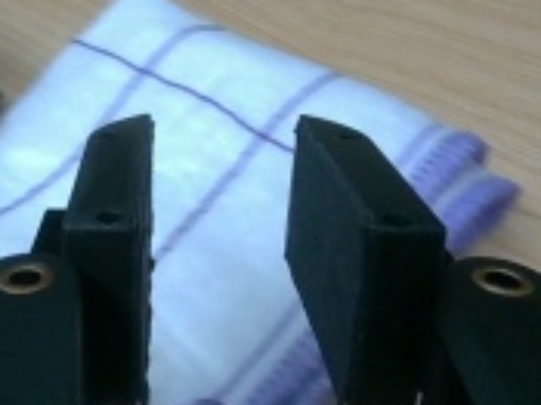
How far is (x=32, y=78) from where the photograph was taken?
244 mm

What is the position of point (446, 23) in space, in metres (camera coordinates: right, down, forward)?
(0.060, -0.063, 0.243)

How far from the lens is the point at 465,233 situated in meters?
0.154

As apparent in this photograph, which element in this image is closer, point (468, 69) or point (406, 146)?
point (406, 146)

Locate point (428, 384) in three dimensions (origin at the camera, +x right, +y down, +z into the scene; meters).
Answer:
(0.017, 0.020, 0.079)

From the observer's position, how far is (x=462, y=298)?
72mm

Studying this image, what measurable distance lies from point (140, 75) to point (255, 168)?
5.1 centimetres

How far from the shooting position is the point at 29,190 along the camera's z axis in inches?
7.45

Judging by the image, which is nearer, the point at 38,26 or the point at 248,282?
the point at 248,282

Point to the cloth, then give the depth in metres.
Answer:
(183,177), 0.178 metres

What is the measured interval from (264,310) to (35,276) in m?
0.089

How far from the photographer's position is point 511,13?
0.799 feet

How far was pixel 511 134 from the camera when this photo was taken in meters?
0.208

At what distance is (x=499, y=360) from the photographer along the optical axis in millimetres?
64

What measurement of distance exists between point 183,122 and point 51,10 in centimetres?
12.5

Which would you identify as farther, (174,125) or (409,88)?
(409,88)

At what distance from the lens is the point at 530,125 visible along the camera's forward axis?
21.0 centimetres
